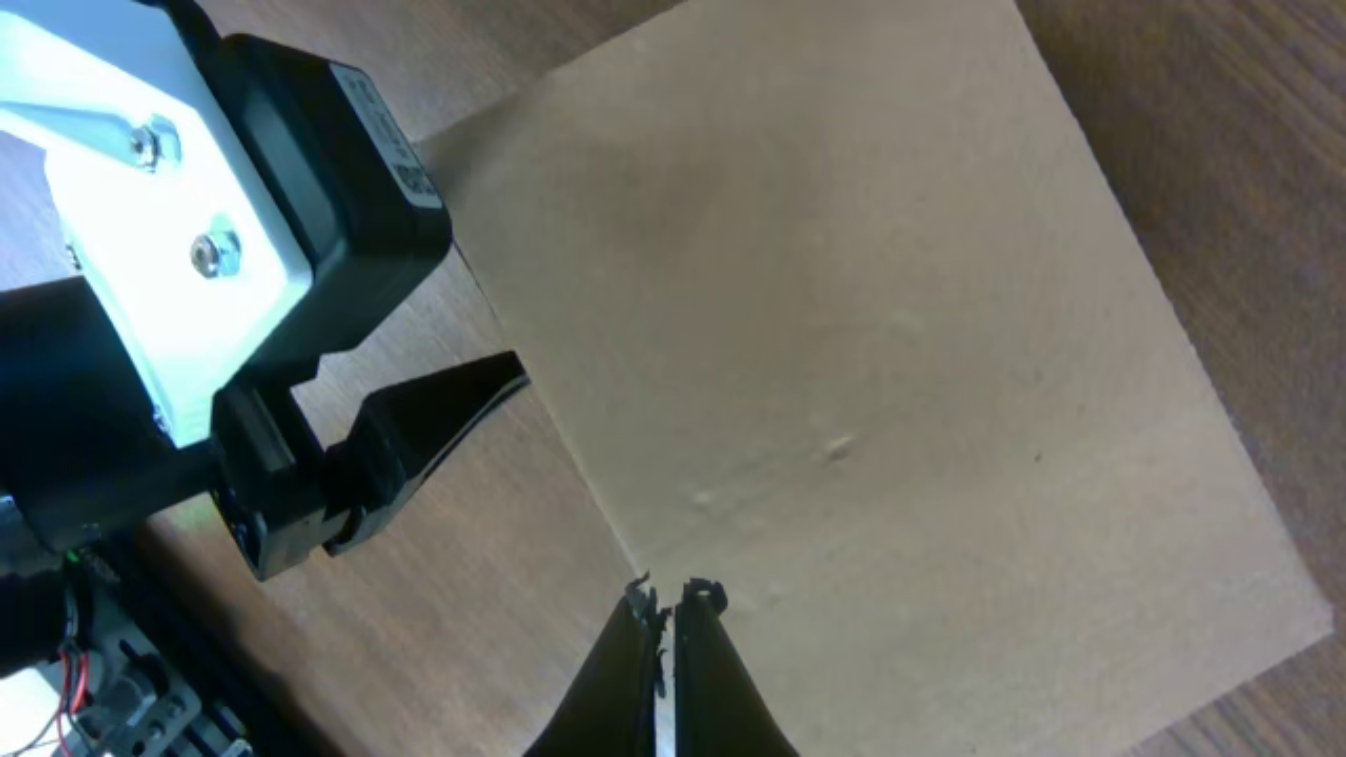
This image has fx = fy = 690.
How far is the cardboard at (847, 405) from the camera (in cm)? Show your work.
Physical size ≈ 13.6 cm
Edge pixels: (614, 529), (1141, 251)
Size in the image = sqrt((1141 - 614)^2 + (529 - 251)^2) = 596 px
Depth = focal length * physical size / size in the image = 690 * 13.6 / 596 = 15.7 cm
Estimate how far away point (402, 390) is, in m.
0.165
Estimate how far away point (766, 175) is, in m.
0.153
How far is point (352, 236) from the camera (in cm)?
10.5
